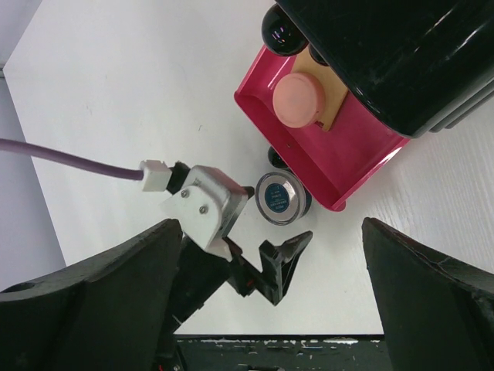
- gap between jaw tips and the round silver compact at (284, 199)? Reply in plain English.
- Distance is 22.7 cm.
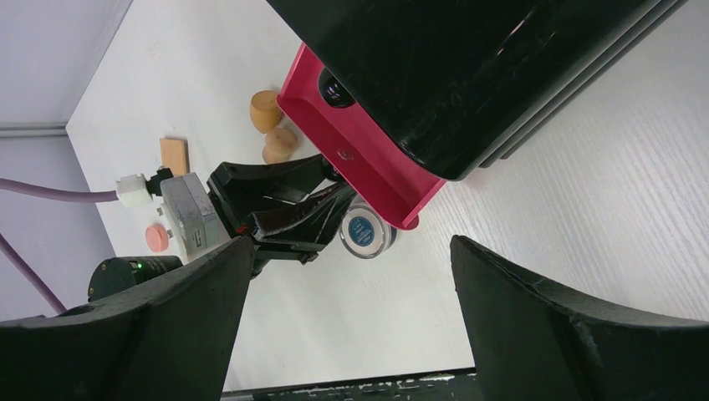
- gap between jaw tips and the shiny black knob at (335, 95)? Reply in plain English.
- Distance is 11.5 cm.
